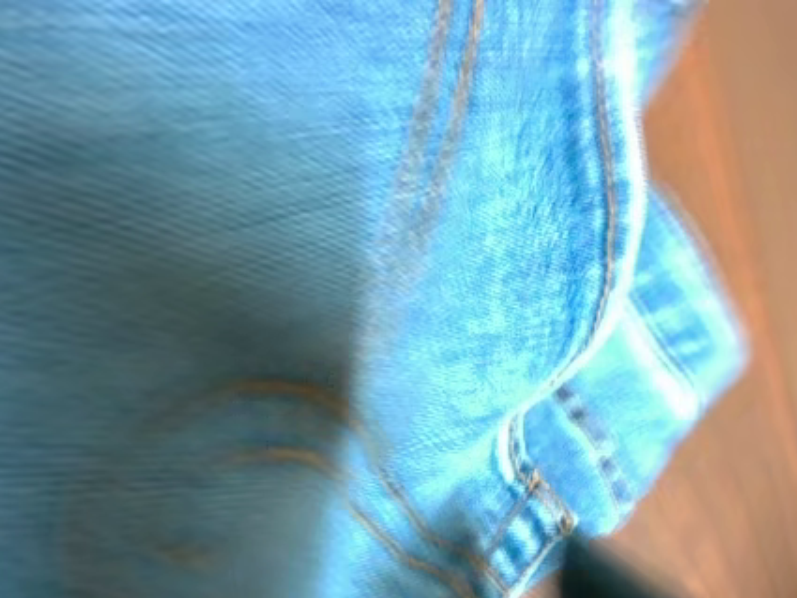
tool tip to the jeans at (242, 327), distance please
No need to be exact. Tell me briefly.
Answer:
Roughly 98mm.
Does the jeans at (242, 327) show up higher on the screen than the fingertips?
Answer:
Yes.
